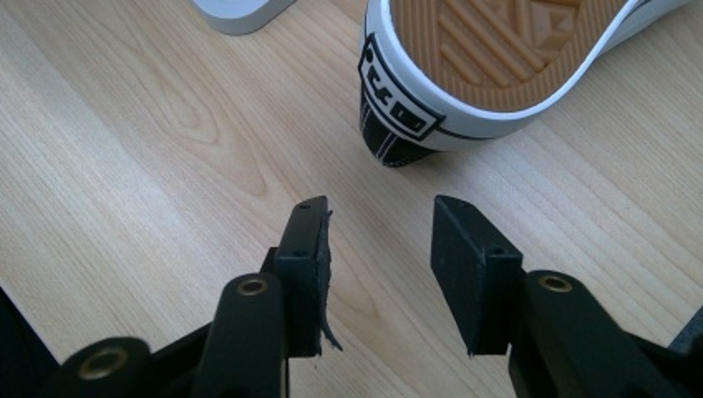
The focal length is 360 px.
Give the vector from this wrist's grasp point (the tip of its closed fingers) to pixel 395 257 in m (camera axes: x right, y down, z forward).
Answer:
(0.012, 0.021, 0.058)

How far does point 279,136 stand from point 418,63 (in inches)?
3.82

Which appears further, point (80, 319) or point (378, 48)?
point (80, 319)

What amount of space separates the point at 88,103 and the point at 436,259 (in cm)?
19.0

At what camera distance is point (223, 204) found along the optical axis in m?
0.17

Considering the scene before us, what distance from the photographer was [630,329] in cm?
16.5

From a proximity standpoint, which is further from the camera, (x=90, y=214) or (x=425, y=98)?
(x=90, y=214)

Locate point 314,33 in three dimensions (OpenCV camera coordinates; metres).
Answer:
(-0.020, -0.088, 0.191)

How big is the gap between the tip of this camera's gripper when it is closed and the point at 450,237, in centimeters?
2.7

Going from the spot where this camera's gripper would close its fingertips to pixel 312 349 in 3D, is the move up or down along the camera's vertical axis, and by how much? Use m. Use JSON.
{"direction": "down", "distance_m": 0.026}

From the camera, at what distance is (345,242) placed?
17.1cm

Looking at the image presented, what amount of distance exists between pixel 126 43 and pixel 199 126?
6.3cm

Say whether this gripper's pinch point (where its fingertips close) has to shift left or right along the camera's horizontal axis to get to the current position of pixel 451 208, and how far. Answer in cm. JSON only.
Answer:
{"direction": "right", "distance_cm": 1.8}

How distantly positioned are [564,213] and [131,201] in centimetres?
21.1

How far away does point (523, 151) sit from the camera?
0.592 feet

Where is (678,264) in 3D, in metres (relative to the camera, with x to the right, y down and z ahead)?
(0.156, 0.031, 0.171)

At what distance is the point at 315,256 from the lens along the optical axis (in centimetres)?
7.7

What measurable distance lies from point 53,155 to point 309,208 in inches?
6.20

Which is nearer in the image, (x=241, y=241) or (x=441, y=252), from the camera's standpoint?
(x=441, y=252)

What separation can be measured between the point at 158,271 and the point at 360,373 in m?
0.10

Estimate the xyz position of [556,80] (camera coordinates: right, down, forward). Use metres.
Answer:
(0.063, -0.036, 0.109)

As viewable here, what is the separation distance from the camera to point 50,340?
0.16 meters

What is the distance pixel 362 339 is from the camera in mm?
163

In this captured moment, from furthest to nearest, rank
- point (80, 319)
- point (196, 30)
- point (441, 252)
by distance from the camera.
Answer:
point (196, 30) > point (80, 319) > point (441, 252)

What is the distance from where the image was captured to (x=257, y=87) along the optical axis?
18.5cm

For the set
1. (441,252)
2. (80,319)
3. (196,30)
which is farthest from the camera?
(196,30)

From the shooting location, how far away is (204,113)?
0.599 ft
